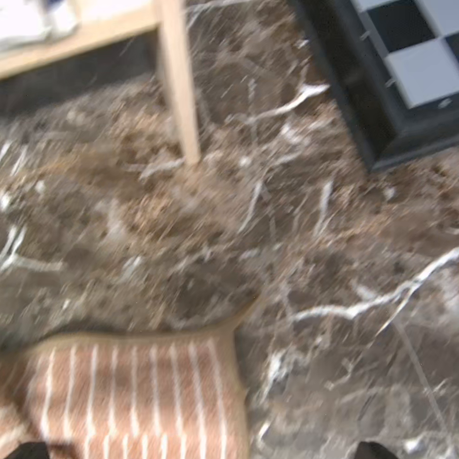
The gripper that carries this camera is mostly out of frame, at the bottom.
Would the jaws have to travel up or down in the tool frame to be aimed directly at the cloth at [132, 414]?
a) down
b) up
a
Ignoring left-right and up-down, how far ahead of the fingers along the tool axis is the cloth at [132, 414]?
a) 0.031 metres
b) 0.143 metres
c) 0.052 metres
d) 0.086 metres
d
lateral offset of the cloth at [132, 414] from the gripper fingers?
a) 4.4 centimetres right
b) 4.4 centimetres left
b
